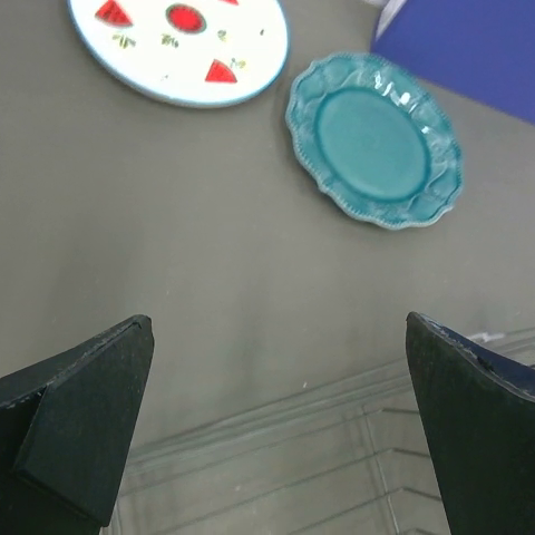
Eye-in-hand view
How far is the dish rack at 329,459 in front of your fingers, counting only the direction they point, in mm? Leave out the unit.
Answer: 25
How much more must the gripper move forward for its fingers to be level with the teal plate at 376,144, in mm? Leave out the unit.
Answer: 314
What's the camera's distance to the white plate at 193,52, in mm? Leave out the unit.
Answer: 413
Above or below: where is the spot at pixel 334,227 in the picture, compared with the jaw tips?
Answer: above
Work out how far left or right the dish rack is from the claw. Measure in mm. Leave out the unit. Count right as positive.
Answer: +43
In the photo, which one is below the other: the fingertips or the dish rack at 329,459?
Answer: the dish rack at 329,459
